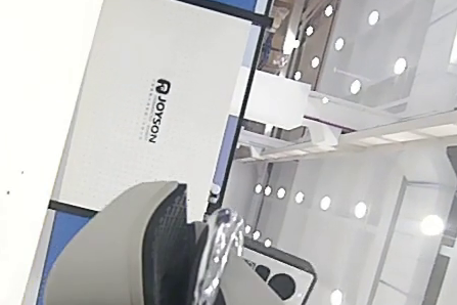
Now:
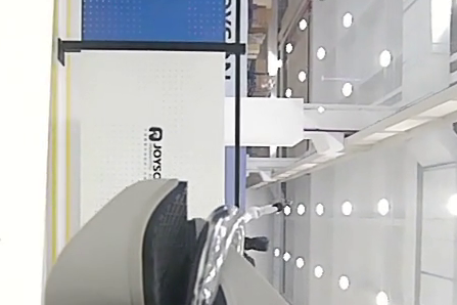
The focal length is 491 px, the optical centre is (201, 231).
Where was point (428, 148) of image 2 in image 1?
[418, 165]
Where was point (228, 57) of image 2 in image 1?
[252, 27]
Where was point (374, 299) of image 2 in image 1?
[329, 296]
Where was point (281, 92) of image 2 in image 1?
[291, 73]
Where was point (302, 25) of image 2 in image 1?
[328, 10]
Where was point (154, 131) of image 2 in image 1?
[163, 83]
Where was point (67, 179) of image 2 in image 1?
hidden
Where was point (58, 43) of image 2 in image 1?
out of view
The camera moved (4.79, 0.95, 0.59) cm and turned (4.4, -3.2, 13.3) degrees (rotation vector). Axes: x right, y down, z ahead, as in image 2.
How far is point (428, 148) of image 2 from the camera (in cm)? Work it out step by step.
Match in image 1: (418, 165)
Lens distortion: small
Corrected for the turn = (418, 165) rotated by (-4.4, 3.2, -13.3) degrees = (432, 150)
Parallax in x = 432 − 428 = 4 px, too small to triangulate
Estimated depth ≈ 797.6 cm
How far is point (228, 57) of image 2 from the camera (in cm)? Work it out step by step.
Match in image 1: (252, 27)
Lens distortion: small
Corrected for the turn = (252, 27) rotated by (-4.4, 3.2, -13.3) degrees = (235, 60)
Parallax in x = 235 − 228 = 7 px, too small to triangulate
Estimated depth ≈ 291.7 cm
